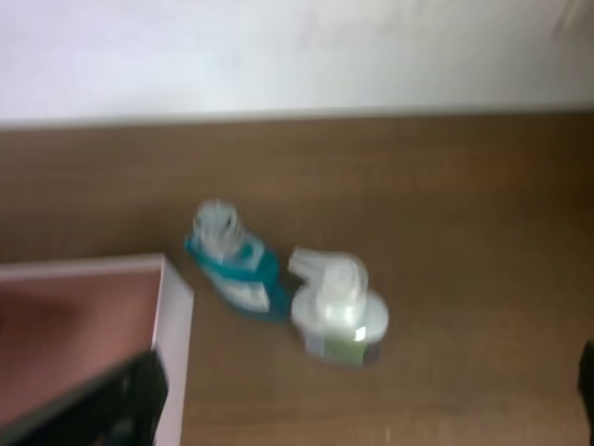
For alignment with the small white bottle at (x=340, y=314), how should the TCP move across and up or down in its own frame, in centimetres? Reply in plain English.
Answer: To center the small white bottle at (x=340, y=314) on the tool axis, the gripper moves 1.4 cm to the left and 11.9 cm down.
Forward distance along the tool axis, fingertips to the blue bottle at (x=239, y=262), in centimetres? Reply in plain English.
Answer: The blue bottle at (x=239, y=262) lies ahead of the gripper tips, along the gripper axis, by 20.2 cm.
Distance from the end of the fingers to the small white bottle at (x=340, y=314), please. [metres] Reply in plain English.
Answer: Distance from the claw tips to the small white bottle at (x=340, y=314) is estimated at 0.213 m.
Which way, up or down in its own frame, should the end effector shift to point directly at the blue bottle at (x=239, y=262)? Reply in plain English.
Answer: In gripper coordinates, the vertical direction toward the blue bottle at (x=239, y=262) is down.
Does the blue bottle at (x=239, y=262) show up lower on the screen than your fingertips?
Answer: No.
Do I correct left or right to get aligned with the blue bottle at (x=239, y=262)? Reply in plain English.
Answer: To bring the tool in line with the blue bottle at (x=239, y=262), nudge it left.
